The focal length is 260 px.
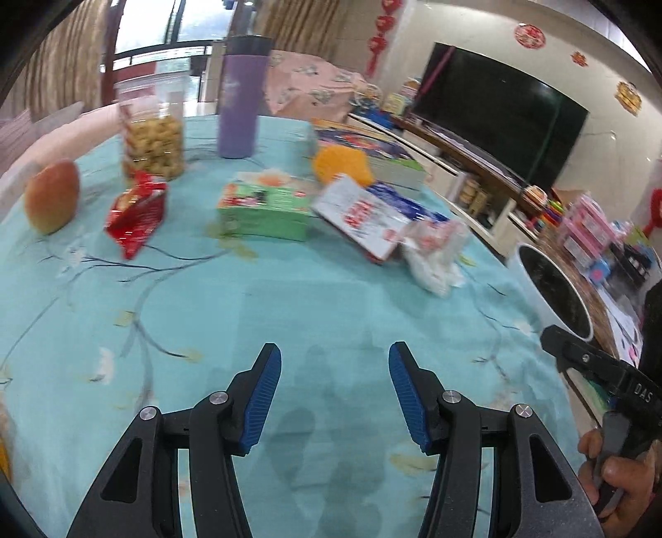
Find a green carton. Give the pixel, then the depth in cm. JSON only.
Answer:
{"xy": [265, 207], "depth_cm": 19.7}

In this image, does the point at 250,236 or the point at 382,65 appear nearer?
the point at 250,236

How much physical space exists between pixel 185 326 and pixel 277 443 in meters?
0.09

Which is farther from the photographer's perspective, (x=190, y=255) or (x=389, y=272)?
(x=389, y=272)

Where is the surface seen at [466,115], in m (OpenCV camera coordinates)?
(0.846, -1.074, 1.237)

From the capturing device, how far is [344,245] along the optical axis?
0.23 meters

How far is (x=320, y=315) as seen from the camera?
171 mm

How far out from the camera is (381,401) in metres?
0.14

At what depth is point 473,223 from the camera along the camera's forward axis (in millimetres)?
1217

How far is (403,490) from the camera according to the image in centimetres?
10.5

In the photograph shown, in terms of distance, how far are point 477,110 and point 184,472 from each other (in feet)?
6.20

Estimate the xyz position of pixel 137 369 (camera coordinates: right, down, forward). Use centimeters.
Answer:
(-11.0, 4.8, 11.1)

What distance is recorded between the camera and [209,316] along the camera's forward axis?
0.15 metres

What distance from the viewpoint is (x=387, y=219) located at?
0.21 metres

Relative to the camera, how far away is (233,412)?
7.2 centimetres

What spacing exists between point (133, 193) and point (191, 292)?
101 millimetres

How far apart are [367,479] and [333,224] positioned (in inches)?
7.94

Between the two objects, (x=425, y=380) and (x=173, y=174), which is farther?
(x=173, y=174)

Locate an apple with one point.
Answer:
[52, 197]
